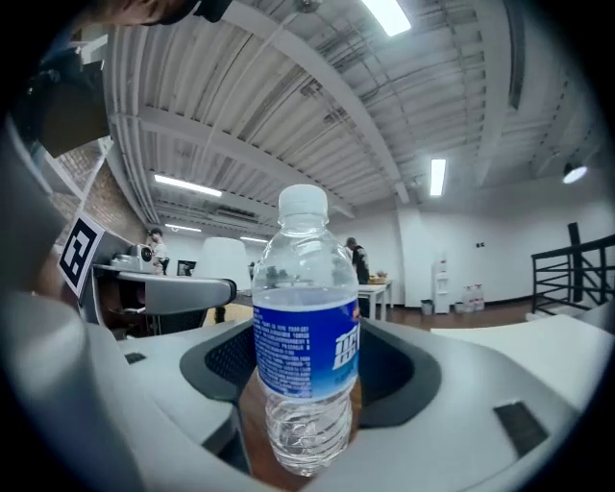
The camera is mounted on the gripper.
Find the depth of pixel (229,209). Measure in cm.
402.7 cm from the camera.
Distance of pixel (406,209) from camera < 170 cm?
no
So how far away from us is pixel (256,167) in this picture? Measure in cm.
That's 210.6 cm.
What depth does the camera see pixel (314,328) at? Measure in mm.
Looks like 61 mm.
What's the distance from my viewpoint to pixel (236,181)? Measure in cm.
Somewhere near 282.9 cm.
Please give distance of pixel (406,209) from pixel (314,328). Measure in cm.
Straight line: 394.5 cm.
